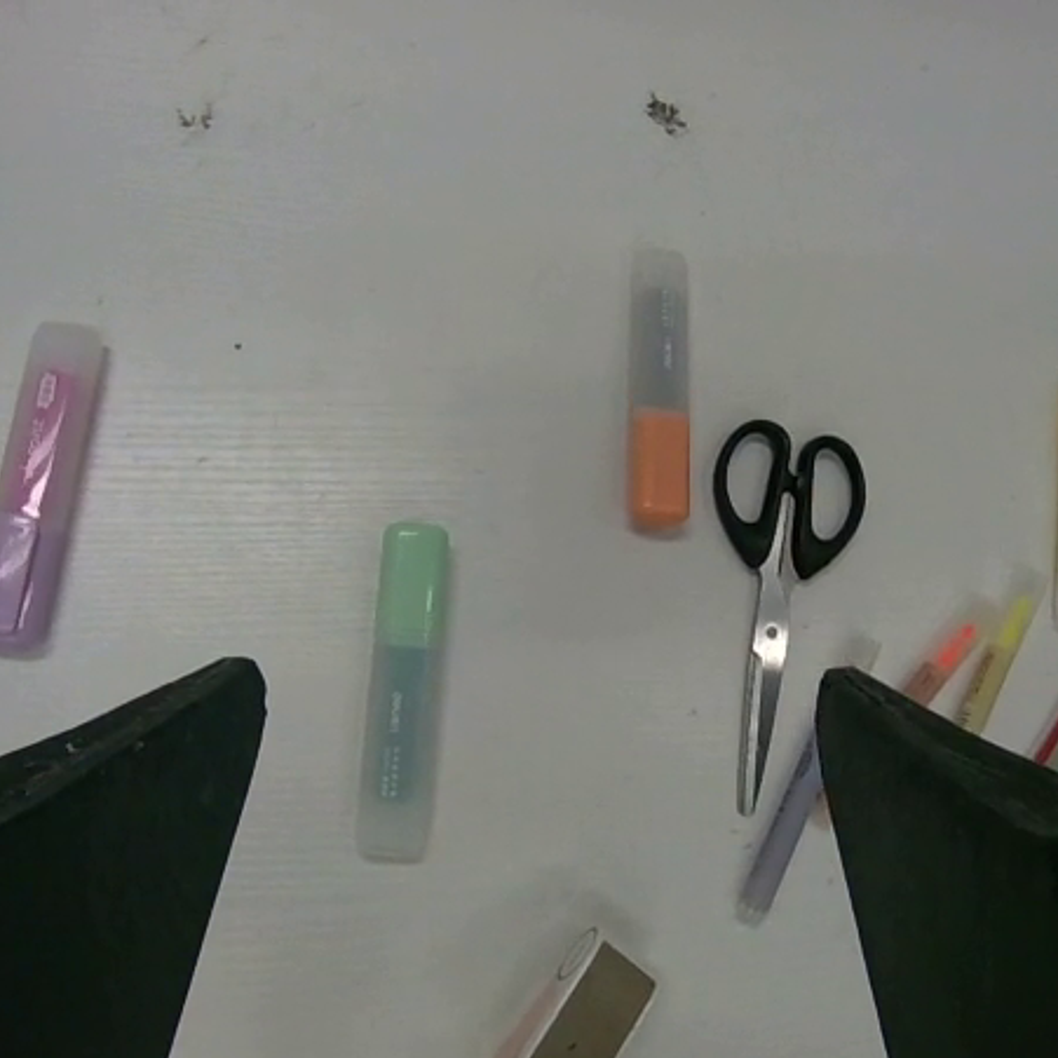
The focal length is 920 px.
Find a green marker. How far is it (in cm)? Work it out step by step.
Pixel: (402, 693)
Edges: (391, 862), (417, 523)
Size in the image = √((417 − 391)² + (862 − 523)²) = 340 px
True size ≈ 11.9 cm
Depth = focal length × true size ÷ size in the image = 920 × 11.9 ÷ 340 = 32.2 cm
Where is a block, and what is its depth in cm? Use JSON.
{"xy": [578, 1026], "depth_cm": 29.1}
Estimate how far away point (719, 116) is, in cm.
41.2
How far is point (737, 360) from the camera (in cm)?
38.8
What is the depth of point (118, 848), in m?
0.104
